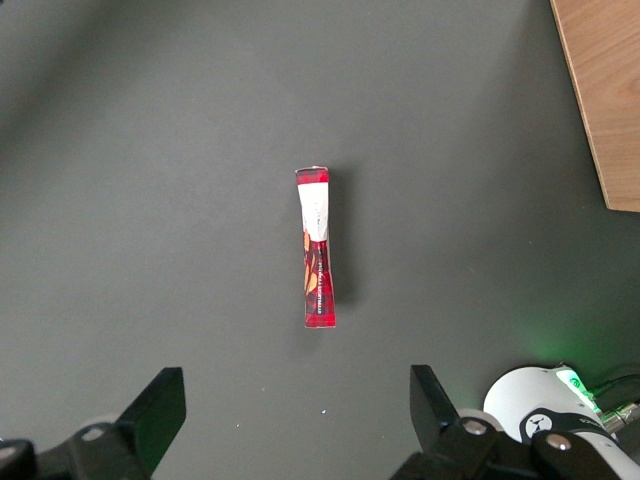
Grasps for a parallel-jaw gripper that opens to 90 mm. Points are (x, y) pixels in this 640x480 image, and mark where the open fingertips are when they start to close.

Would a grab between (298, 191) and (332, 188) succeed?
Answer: No

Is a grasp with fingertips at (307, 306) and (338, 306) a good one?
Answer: No

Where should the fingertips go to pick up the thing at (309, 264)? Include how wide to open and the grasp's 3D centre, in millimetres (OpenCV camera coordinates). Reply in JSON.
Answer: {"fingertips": [[302, 248], [335, 246]], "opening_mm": 44, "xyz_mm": [-5, 3, 522]}

